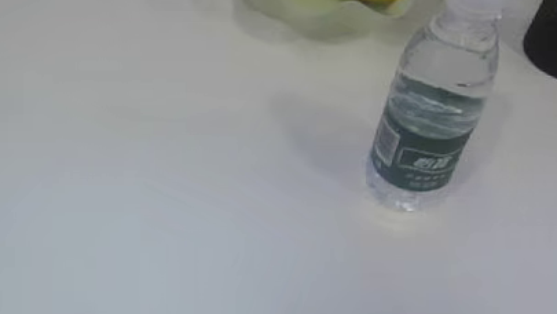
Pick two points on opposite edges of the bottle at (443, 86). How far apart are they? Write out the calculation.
True size ≈ 5.4 cm
Edges: (397, 70), (484, 100)
Apparent size = √((484 - 397)² + (100 - 70)²) = 92 px
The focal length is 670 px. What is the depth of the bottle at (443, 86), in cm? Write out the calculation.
Distance = focal length · true size / apparent size = 670 · 5.4 / 92 = 39.3 cm
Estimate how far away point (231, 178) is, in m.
0.491
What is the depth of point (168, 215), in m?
0.469
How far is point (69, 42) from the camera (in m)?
0.567
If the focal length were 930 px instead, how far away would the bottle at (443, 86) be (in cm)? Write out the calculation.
Distance = focal length · true size / apparent size = 930 · 5.4 / 92 = 54.6 cm
